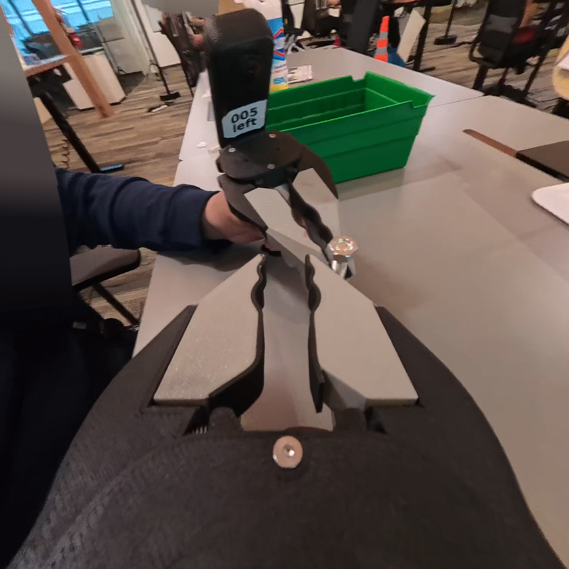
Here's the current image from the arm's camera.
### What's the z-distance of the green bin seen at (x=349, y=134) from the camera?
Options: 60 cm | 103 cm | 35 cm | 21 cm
35 cm

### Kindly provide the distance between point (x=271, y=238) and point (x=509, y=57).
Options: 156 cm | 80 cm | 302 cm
302 cm

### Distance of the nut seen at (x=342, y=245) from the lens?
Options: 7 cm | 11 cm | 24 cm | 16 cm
16 cm

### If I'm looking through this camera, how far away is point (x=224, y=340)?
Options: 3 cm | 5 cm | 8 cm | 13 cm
8 cm

